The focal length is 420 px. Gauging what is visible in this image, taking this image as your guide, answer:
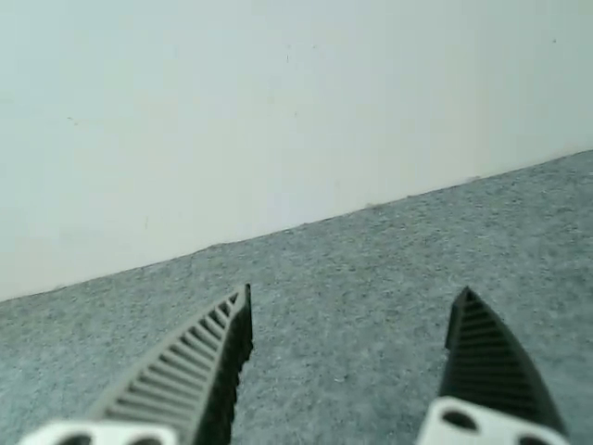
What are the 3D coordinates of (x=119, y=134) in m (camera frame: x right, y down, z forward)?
(-0.177, -0.089, 0.426)

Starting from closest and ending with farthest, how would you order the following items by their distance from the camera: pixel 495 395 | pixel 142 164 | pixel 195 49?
pixel 495 395, pixel 195 49, pixel 142 164

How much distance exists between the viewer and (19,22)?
1.223 feet

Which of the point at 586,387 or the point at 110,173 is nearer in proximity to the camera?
the point at 586,387

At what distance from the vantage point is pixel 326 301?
359 millimetres

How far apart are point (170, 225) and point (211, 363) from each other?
40.6cm

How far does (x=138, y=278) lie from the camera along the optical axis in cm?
47.5

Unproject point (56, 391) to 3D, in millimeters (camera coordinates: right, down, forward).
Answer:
(-199, 141, 350)

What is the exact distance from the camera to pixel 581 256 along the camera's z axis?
0.333 m

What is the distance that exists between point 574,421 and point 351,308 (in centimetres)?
16.3

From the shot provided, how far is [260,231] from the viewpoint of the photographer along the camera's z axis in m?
0.486

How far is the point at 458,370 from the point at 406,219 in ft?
1.181

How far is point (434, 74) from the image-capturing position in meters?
0.415

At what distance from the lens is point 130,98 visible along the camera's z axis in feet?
1.342

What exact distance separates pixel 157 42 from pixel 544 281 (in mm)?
385

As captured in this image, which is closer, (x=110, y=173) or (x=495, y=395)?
(x=495, y=395)

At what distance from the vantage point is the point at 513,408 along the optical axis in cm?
7.8

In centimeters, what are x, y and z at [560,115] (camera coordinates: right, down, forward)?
(28.0, -11.4, 44.4)

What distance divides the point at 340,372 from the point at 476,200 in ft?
0.812

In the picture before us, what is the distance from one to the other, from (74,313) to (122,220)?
0.110 metres

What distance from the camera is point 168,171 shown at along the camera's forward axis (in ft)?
1.464

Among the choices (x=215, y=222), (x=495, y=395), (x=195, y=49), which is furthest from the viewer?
(x=215, y=222)
